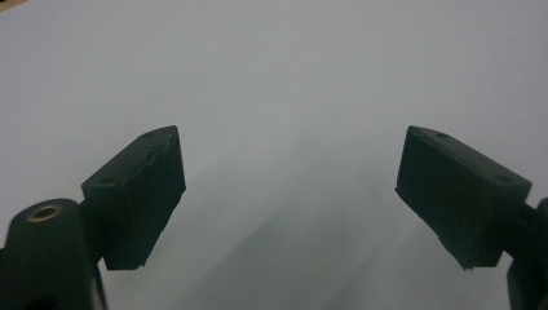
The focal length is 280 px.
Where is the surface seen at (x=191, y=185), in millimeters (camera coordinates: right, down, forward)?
(-40, 15, 140)

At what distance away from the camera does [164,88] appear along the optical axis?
7.28 inches

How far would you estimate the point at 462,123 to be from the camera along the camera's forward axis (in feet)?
0.47

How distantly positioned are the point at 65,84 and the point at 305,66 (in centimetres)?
17.2

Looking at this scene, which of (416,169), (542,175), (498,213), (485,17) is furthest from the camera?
(485,17)

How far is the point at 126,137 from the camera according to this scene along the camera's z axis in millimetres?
162

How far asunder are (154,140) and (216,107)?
0.09 metres

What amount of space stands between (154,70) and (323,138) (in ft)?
0.43

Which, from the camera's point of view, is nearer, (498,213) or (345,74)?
(498,213)

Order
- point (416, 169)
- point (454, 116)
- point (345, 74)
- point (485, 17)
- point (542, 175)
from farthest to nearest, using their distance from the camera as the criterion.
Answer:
point (485, 17)
point (345, 74)
point (454, 116)
point (542, 175)
point (416, 169)

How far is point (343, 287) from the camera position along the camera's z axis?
10.4cm

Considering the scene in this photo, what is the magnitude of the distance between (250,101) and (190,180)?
60 mm

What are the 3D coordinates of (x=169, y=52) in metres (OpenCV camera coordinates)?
(-0.077, -0.077, 0.210)

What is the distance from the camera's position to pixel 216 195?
0.442 feet

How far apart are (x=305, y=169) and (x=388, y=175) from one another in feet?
0.13

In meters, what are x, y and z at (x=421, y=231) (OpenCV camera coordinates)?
(0.061, 0.032, 0.113)

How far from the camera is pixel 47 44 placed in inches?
9.38

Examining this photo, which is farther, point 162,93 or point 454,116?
point 162,93

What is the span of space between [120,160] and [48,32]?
0.868 feet

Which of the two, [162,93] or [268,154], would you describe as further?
[162,93]

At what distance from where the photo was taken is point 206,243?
122 mm

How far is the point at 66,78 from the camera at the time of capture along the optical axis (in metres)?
0.20

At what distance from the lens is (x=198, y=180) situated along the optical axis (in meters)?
0.14
